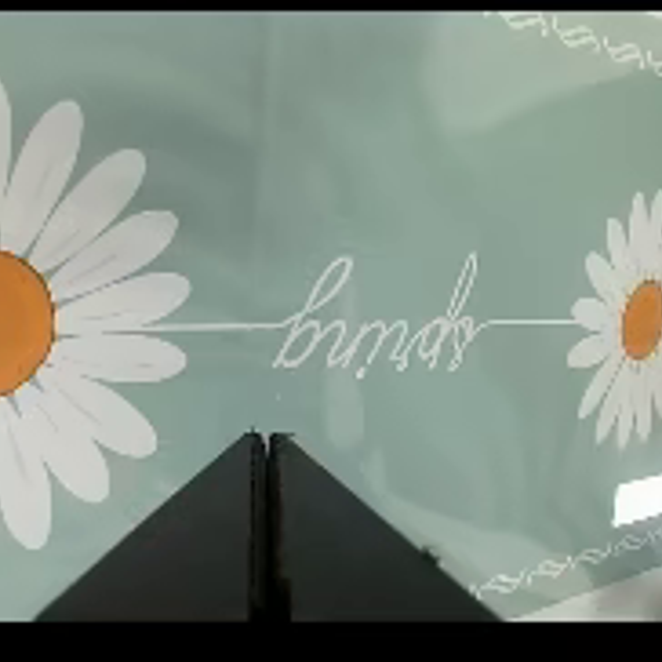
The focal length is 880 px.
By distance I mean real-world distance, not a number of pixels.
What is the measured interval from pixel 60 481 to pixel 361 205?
0.424 ft

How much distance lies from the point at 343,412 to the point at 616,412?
171 mm

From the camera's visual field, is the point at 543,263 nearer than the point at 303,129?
No

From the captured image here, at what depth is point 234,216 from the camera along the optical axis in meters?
0.255

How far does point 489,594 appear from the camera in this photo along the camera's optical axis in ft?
1.211

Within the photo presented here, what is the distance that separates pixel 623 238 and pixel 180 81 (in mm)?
232

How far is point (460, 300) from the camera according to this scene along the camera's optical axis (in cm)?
32.7

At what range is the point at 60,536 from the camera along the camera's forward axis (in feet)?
0.764

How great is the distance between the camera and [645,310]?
1.357ft

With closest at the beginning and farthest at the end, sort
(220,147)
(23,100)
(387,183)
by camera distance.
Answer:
(23,100) < (220,147) < (387,183)

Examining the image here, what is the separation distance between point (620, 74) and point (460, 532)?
200 millimetres

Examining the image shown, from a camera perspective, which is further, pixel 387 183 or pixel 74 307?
pixel 387 183

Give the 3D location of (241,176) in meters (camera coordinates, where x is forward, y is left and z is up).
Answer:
(0.254, 0.026, 0.045)

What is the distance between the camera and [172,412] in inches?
9.87

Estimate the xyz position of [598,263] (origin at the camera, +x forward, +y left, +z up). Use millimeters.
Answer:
(382, -114, 29)

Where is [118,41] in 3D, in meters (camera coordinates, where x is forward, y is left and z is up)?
(0.223, 0.055, 0.075)

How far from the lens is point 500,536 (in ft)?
1.204

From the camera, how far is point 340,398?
0.294 m

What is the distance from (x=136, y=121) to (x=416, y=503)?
17.7 cm

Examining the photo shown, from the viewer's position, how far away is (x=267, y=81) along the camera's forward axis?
25.5cm

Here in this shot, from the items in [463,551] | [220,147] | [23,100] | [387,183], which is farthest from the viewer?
[463,551]

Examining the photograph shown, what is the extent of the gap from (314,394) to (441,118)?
0.348 feet

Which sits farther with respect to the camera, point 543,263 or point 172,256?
point 543,263
